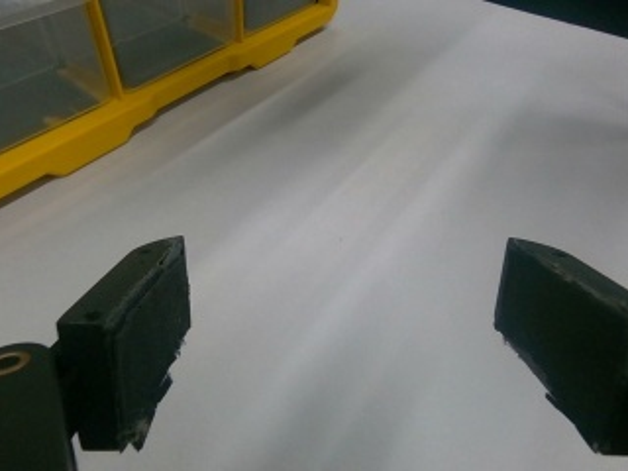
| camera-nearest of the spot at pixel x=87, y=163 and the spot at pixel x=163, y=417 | the spot at pixel x=163, y=417 |
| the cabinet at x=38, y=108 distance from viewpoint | 25.1 centimetres |
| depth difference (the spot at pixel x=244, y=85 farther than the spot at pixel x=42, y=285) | 14.1 centimetres |
